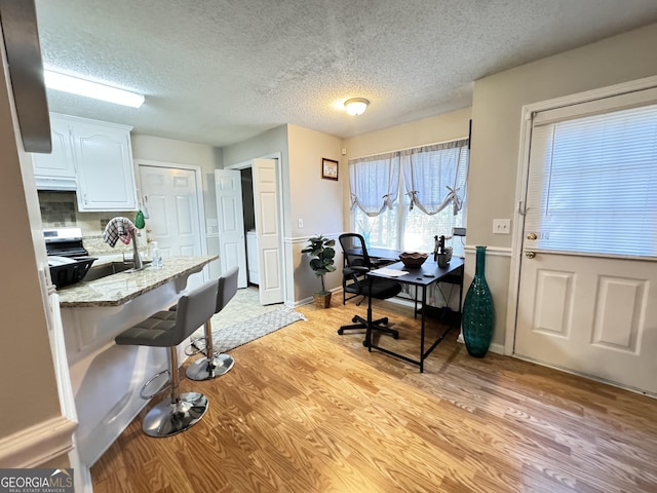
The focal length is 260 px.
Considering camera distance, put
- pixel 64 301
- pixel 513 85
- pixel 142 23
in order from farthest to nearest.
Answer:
pixel 513 85
pixel 142 23
pixel 64 301

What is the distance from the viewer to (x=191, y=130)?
362cm

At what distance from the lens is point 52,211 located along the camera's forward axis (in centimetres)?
306

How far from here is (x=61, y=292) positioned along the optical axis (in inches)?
53.4

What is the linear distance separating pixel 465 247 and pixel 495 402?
131cm

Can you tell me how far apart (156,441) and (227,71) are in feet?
8.79

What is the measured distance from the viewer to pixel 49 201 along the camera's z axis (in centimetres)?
305

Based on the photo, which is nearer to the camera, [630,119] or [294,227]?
[630,119]

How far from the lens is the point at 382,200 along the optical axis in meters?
3.81

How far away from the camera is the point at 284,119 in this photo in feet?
10.7

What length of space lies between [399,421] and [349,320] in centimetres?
152

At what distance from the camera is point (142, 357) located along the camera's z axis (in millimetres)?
1862

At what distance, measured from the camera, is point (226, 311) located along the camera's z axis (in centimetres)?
356

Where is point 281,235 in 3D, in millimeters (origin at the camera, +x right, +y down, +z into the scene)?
(-674, -156, 3723)

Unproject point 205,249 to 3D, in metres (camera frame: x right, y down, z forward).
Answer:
(-2.12, 0.04, 4.46)

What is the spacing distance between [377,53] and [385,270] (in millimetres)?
1755

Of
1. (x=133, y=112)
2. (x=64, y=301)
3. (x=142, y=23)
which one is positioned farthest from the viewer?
(x=133, y=112)

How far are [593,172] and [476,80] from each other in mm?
1202

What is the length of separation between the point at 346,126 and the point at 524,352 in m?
3.26

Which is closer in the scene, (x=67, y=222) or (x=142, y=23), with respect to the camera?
(x=142, y=23)

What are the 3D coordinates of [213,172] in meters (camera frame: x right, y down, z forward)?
(-2.00, -1.29, 4.46)

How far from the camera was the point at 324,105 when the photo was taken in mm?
2836

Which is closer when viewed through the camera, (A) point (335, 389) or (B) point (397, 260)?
(A) point (335, 389)
